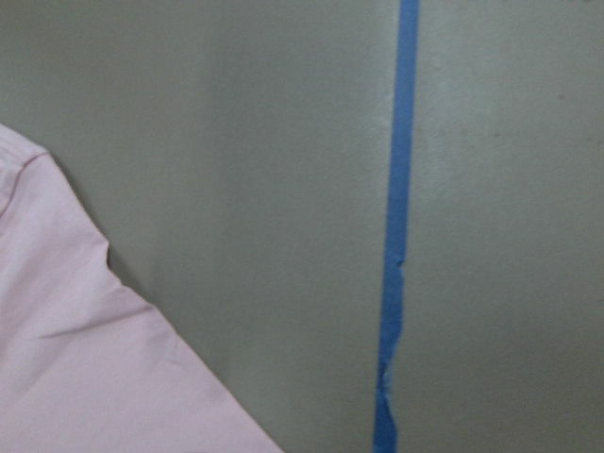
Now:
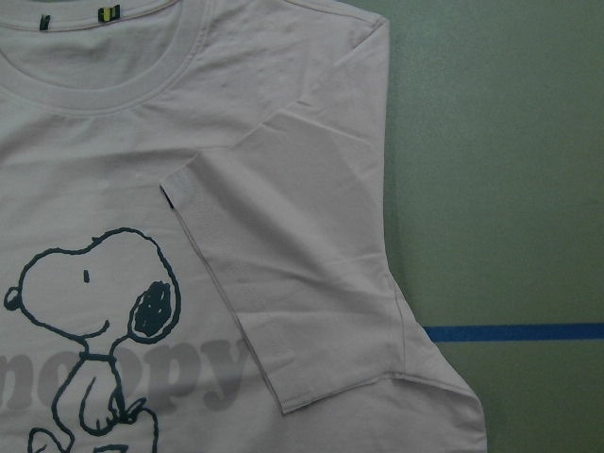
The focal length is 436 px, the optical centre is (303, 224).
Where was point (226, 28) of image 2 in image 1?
out of view
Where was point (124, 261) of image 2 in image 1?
out of view
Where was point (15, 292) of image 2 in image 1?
out of view
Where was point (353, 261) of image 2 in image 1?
out of view
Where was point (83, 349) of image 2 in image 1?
out of view
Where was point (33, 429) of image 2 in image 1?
out of view
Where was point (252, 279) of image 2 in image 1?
out of view
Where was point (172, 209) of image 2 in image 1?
out of view
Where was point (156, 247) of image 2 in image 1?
out of view
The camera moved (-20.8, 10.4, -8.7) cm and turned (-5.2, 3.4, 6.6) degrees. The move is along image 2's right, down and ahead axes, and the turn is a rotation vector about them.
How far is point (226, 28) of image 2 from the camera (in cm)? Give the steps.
Same point in image 1: out of view, so can't triangulate
Depth by eye ≈ 31.9 cm
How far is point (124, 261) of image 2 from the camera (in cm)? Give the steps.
Same point in image 1: out of view, so can't triangulate
Depth by eye ≈ 29.8 cm
